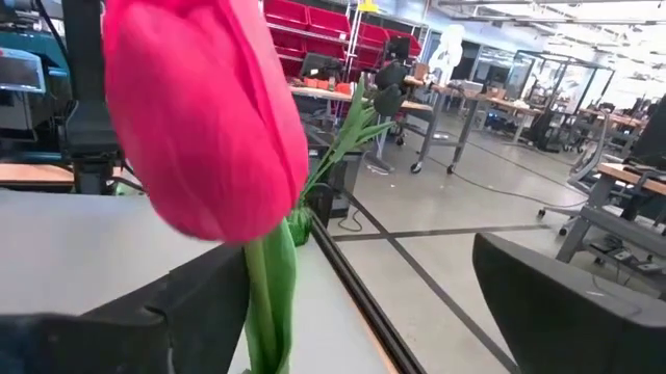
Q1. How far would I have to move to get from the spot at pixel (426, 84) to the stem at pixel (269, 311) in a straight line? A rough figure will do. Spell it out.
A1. three hundred eighty-four centimetres

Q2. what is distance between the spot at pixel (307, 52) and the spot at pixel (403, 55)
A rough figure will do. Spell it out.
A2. one hundred forty-three centimetres

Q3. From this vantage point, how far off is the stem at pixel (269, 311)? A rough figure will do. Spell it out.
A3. ten centimetres

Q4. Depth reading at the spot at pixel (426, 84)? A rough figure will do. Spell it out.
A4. three hundred sixty-one centimetres

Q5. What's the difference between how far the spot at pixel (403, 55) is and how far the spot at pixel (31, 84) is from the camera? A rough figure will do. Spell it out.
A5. two hundred thirty-four centimetres

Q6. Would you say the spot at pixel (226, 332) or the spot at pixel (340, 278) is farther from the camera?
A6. the spot at pixel (340, 278)

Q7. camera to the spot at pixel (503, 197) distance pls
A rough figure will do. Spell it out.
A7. three hundred seventy-eight centimetres

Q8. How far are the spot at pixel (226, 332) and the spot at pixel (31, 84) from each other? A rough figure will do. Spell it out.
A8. two hundred seventy-four centimetres

